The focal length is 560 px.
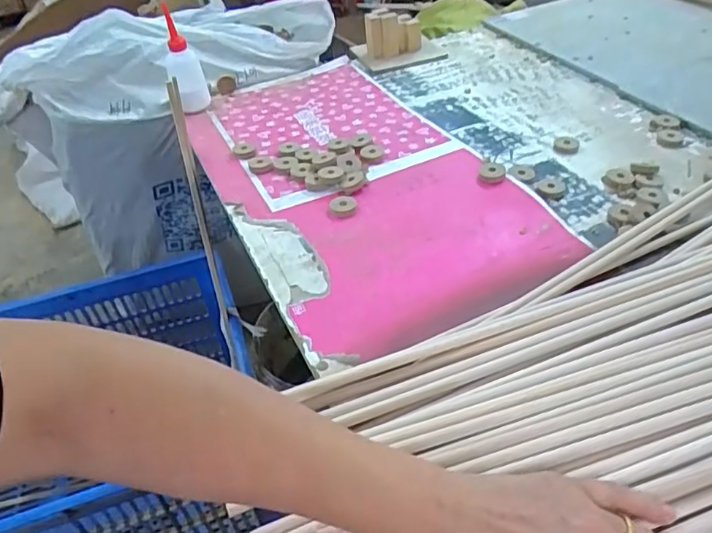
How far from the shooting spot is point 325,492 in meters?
0.30

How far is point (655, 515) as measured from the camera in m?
0.35

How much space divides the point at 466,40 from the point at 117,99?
65.7 centimetres

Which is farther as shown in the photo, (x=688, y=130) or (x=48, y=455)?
(x=688, y=130)

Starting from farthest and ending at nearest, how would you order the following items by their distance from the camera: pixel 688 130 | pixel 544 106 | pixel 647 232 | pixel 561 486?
pixel 544 106 → pixel 688 130 → pixel 647 232 → pixel 561 486

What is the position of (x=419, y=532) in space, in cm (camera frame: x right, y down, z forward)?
(3.5, 14.5, 30.5)

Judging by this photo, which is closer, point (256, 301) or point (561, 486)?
point (561, 486)

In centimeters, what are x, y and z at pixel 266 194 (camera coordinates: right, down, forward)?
(-12.0, -9.7, 75.2)

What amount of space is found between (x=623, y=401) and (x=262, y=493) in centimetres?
27.0

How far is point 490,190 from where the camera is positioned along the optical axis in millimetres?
713

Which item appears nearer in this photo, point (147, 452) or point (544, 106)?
point (147, 452)

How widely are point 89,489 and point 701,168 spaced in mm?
889

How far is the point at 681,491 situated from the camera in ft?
1.20

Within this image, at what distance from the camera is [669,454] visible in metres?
0.38

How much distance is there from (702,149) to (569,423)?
548 millimetres

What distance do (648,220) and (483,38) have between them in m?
0.60

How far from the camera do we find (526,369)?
0.45 metres

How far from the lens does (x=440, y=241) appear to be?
0.65 m

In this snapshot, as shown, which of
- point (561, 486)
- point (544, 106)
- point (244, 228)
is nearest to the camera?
point (561, 486)

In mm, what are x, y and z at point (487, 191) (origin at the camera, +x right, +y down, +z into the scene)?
(167, -95, 714)

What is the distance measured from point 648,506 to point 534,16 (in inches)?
39.58

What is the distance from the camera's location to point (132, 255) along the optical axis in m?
1.24

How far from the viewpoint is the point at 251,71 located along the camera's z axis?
1.02 metres
